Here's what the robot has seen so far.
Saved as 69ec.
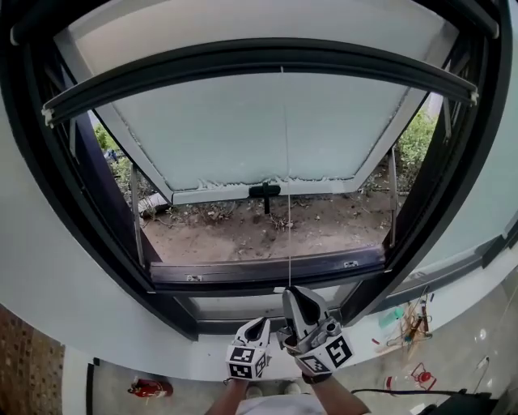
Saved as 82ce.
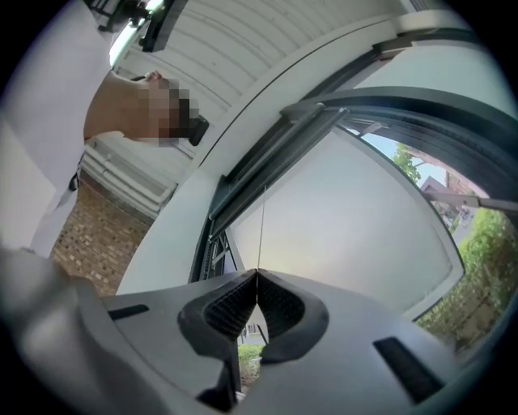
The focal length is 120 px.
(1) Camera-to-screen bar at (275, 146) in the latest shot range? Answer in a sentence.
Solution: Looking through the camera, the screen bar at (275, 146) in the latest shot is about 52.1 centimetres away.
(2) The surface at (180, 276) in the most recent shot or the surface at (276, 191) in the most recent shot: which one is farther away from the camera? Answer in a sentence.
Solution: Between the surface at (180, 276) in the most recent shot and the surface at (276, 191) in the most recent shot, the greater distance from the camera belongs to the surface at (276, 191) in the most recent shot.
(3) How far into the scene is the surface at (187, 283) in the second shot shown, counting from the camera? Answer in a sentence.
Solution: Seen from the camera, the surface at (187, 283) in the second shot shown lies at a depth of 42.5 centimetres.
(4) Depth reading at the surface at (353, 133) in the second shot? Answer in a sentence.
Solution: The surface at (353, 133) in the second shot sits 36.7 centimetres from the camera.
